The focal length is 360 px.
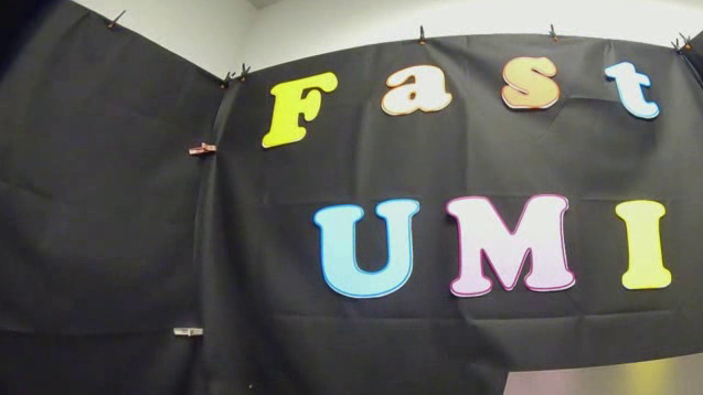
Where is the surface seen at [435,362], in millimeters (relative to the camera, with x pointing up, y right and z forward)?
(-506, 203, 858)

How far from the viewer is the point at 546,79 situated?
1051 mm

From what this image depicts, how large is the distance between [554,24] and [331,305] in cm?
142.0

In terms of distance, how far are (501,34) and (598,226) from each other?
2.972 ft

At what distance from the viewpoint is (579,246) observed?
0.84 m

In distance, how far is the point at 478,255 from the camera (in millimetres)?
927

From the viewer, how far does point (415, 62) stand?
1.24 metres

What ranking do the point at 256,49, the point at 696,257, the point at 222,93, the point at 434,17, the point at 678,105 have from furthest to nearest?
the point at 256,49
the point at 222,93
the point at 434,17
the point at 678,105
the point at 696,257

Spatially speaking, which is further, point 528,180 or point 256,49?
point 256,49

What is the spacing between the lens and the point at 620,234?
31.71 inches

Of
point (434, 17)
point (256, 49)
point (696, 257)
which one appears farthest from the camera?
point (256, 49)

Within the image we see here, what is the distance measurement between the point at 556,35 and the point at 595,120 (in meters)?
0.47

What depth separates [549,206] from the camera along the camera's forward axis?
0.91 meters

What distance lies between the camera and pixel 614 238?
809 millimetres

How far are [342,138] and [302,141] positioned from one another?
148mm

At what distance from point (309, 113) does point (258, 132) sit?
0.21m

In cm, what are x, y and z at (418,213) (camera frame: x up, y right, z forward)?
(-5.2, 19.2, 102.5)

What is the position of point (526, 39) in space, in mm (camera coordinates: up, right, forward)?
(725, 576, 1141)

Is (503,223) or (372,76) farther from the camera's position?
(372,76)

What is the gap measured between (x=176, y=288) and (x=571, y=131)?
1407 millimetres

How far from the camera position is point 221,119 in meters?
1.44

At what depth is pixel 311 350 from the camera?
986 mm

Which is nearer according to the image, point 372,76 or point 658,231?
point 658,231
